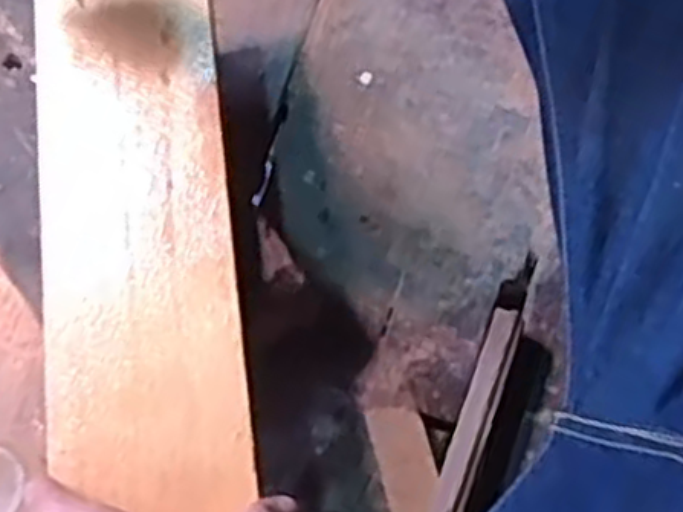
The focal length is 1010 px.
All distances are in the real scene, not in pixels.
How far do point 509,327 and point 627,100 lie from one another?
0.186 metres

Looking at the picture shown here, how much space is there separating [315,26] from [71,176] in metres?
0.225

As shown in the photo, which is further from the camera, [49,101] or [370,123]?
[370,123]

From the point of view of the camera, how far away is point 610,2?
0.457 metres

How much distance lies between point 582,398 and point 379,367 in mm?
215

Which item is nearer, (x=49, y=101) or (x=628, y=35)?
(x=628, y=35)

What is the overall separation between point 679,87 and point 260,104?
1.105 ft

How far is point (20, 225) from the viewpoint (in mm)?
608

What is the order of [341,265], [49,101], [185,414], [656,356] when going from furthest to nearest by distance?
[341,265] > [49,101] > [185,414] > [656,356]

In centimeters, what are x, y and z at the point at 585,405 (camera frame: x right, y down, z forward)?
(11.0, 6.7, 45.6)

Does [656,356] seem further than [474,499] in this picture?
No

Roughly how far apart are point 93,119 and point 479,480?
12.04 inches

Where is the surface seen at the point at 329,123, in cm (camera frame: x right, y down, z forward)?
(-0.8, -9.3, 70.5)

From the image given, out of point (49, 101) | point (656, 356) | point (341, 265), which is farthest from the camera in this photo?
point (341, 265)

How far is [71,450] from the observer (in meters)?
0.544

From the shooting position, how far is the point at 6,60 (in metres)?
0.643

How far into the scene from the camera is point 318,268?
0.675 m

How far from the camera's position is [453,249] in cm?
66.9

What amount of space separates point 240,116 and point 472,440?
0.276m

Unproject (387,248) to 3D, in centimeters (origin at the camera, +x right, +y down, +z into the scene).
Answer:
(3.1, -0.5, 67.6)

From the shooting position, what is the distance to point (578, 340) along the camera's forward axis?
1.536ft

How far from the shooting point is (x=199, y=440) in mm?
539

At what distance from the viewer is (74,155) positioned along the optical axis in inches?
23.33
